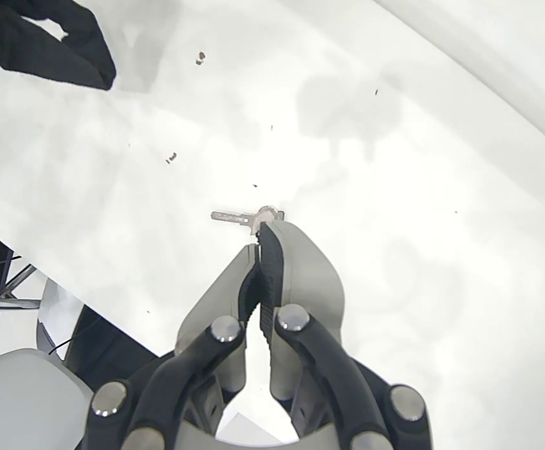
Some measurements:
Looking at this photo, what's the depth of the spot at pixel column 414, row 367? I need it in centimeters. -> 27.9 cm
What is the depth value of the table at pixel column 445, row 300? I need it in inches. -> 10.0 in
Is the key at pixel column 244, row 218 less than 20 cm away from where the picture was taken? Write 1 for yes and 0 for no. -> 0
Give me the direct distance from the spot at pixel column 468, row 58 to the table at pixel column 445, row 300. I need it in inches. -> 7.2 in
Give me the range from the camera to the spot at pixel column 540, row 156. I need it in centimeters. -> 21.1 cm
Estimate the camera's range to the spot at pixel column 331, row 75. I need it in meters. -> 0.228 m
